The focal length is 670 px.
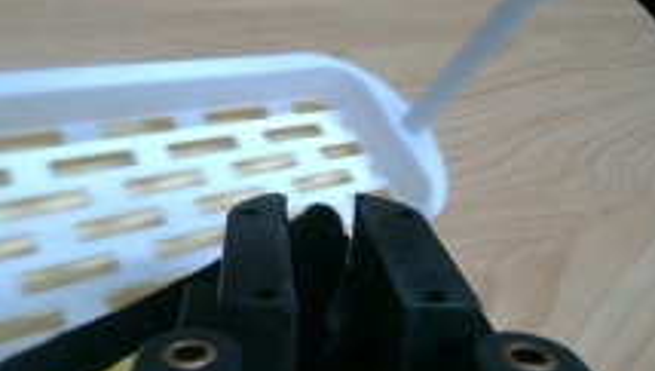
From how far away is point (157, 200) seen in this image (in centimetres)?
16.1

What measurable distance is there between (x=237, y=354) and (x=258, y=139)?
126 millimetres

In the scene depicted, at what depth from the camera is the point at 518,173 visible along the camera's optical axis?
0.267 m

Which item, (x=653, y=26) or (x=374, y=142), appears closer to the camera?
(x=374, y=142)

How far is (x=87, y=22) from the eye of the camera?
0.202m

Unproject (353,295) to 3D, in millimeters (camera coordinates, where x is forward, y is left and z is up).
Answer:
(96, -3, -16)

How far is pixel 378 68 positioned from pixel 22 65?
13.3 centimetres

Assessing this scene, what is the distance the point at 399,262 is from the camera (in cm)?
8.5

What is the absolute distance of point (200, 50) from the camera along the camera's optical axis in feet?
0.722

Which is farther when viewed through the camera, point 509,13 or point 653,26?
point 653,26

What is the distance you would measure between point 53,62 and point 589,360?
19.0 cm

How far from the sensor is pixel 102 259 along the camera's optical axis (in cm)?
14.4

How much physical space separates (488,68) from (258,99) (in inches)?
5.60

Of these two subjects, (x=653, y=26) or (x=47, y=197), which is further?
(x=653, y=26)

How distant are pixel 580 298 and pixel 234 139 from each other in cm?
13.5

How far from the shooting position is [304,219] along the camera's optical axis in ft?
0.344

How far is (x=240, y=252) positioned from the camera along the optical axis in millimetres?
87

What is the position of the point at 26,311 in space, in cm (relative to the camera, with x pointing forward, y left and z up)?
(12.9, 6.2, -2.6)

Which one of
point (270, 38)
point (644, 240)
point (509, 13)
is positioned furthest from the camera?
point (644, 240)

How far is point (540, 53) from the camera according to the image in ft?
1.108

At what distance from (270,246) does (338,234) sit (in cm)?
1.9

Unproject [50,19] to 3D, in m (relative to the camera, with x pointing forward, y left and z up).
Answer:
(0.196, 0.085, 0.050)

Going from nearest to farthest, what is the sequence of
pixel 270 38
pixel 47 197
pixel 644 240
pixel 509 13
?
pixel 47 197, pixel 509 13, pixel 270 38, pixel 644 240
